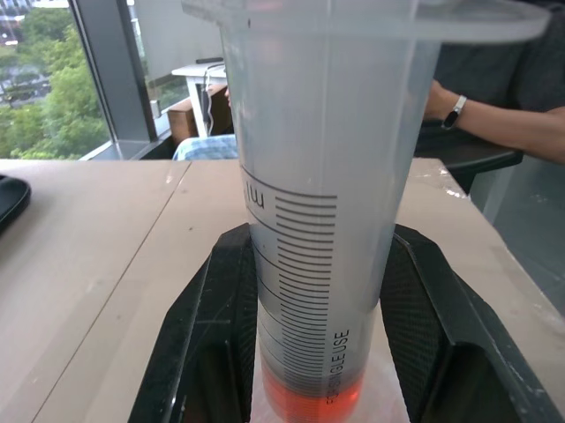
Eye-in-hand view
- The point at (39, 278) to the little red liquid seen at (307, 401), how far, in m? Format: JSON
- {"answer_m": 0.267}
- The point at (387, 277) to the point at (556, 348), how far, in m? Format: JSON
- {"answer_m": 0.230}
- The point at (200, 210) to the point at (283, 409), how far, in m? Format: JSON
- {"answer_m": 0.283}
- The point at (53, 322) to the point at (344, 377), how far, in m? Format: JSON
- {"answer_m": 0.226}
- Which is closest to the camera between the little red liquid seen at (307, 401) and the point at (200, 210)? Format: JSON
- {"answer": "little red liquid seen at (307, 401)"}
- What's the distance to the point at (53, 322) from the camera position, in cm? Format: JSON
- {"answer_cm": 23.5}
